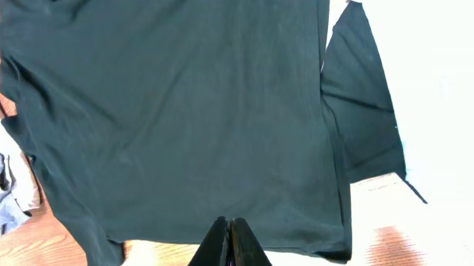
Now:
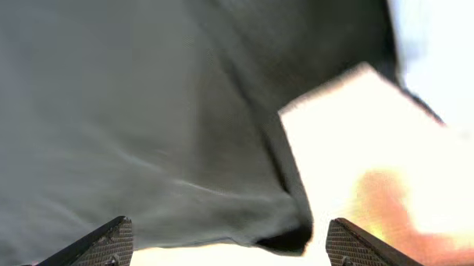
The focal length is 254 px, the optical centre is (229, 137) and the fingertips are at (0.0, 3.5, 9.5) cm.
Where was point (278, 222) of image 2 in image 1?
[332, 244]
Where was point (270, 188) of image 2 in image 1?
[333, 220]
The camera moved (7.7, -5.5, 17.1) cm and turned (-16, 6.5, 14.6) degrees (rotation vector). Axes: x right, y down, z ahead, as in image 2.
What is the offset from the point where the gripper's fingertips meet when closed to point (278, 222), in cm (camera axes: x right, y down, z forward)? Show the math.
In image 1: (332, 244)
Lens distortion: small
Corrected for the turn = (332, 244) rotated by (16, -6.5, -14.6) degrees = (308, 143)
Disparity in y = 143 − 222 = -79 px
Pixels from centre = 143 − 137 = 6 px
Depth = (focal length × move down − pixels from centre × move ahead) / disparity = (254 × (-5.5) − 6 × 17.1) / (-79) = (-1397 − 102.6) / (-79) = -1499.6 / (-79) = 19.0 cm
Right of the camera = (x − centre x) × depth / focal length = (278 − 229) × 19.0 / 254 = 3.7 cm
Down from the camera = (y − centre y) × depth / focal length = (222 − 137) × 19.0 / 254 = 6.4 cm
Offset = (right, down, depth) − fingertips = (3.7, 6.4, 19.0) − (0.0, 3.5, 9.5) = (3.7, 2.9, 9.5) cm
If I closed now, would that point be between the fingertips? no
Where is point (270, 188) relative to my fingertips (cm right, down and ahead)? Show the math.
In image 1: (333, 220)
Lens distortion: small
Corrected for the turn = (333, 220) rotated by (16, -6.5, -14.6) degrees = (305, 122)
Disparity in y = 122 − 188 = -66 px
Pixels from centre = 122 − 137 = -15 px
Depth = (focal length × move down − pixels from centre × move ahead) / disparity = (254 × (-5.5) − (-15) × 17.1) / (-66) = (-1397 − (-256.5)) / (-66) = -1140.5 / (-66) = 17.3 cm
Right of the camera = (x − centre x) × depth / focal length = (270 − 229) × 17.3 / 254 = 2.8 cm
Down from the camera = (y − centre y) × depth / focal length = (188 − 137) × 17.3 / 254 = 3.5 cm
Offset = (right, down, depth) − fingertips = (2.8, 3.5, 17.3) − (0.0, 3.5, 9.5) = (2.8, 0.0, 7.8) cm
If I closed now, would that point be between the fingertips? no
